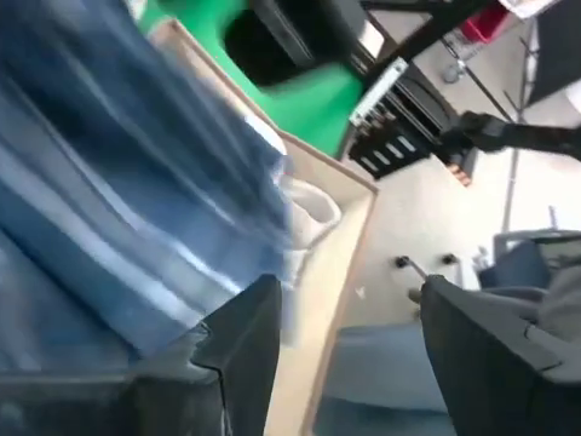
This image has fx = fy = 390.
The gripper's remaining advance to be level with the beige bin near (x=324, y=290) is two hundred sixty-six millimetres.
